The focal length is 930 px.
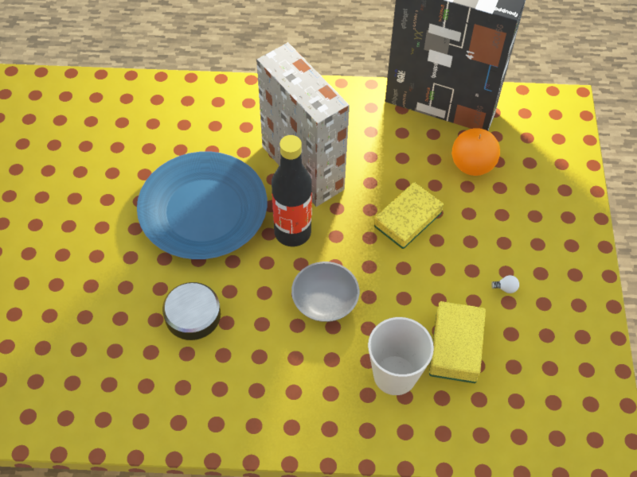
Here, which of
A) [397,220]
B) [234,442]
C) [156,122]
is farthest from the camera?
[156,122]

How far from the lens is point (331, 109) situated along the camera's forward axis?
53.59 inches

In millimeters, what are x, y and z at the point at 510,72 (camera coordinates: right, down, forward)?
(551, -475, 2674)

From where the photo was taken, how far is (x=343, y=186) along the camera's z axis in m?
1.54

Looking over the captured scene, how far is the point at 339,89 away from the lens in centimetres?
166.6

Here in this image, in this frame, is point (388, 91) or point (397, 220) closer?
point (397, 220)

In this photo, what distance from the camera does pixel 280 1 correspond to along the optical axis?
9.228ft

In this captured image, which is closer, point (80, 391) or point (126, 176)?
point (80, 391)

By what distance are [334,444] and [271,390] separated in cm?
12.1

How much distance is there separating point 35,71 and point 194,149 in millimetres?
344

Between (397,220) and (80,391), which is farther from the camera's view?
(397,220)

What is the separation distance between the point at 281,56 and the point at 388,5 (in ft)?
4.86

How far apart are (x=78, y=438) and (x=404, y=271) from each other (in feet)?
1.80

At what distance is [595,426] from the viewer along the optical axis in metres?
1.34

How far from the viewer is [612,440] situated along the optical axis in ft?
4.36

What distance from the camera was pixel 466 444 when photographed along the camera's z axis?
4.341 ft

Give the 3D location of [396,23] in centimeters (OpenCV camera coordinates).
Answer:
(12.5, -34.2, 148.4)

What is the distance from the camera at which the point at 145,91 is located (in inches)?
65.28

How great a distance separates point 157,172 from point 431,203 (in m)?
0.45

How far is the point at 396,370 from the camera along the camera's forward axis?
4.520 feet

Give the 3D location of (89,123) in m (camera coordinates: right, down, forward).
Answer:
(-0.397, -0.199, 1.619)

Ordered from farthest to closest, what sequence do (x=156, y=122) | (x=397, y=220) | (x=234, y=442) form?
(x=156, y=122) → (x=397, y=220) → (x=234, y=442)

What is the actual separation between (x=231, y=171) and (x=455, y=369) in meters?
0.50
